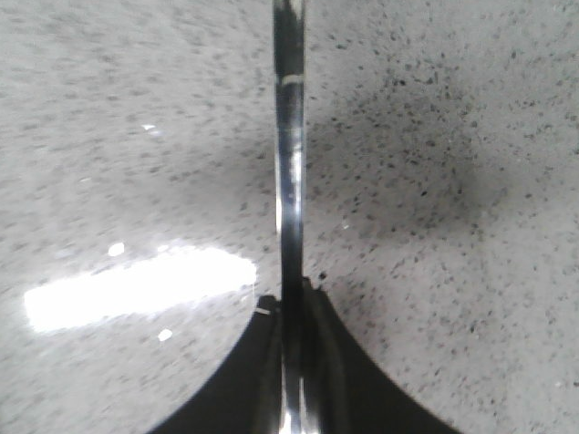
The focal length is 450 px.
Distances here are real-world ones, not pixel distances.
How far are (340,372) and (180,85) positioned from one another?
0.138 m

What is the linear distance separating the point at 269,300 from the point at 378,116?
105 millimetres

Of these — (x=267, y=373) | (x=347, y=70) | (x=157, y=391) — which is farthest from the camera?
(x=157, y=391)

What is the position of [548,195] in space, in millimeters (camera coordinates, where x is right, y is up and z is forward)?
(110, 9, 192)

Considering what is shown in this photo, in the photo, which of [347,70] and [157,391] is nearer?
[347,70]

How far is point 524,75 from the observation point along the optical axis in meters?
0.183

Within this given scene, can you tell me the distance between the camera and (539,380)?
0.679ft

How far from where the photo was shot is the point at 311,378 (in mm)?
77

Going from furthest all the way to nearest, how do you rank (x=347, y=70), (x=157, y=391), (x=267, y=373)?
1. (x=157, y=391)
2. (x=347, y=70)
3. (x=267, y=373)

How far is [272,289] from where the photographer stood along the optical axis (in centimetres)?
19.5

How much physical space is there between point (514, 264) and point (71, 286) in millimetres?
190

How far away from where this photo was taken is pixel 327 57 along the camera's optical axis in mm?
179

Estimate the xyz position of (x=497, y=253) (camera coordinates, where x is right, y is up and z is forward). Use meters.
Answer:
(0.090, -0.015, 0.196)

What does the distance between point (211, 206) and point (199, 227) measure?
0.010 m

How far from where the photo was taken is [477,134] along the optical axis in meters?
0.187

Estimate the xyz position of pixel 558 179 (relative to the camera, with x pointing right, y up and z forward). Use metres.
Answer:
(0.113, 0.016, 0.191)

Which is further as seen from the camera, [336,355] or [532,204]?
[532,204]

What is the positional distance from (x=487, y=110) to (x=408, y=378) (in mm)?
121

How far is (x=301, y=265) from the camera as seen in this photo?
0.106 meters

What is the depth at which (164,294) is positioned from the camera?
0.636 feet

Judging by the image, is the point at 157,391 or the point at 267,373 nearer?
the point at 267,373

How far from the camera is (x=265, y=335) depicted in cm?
9.1

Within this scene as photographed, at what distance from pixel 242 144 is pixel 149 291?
2.93 inches
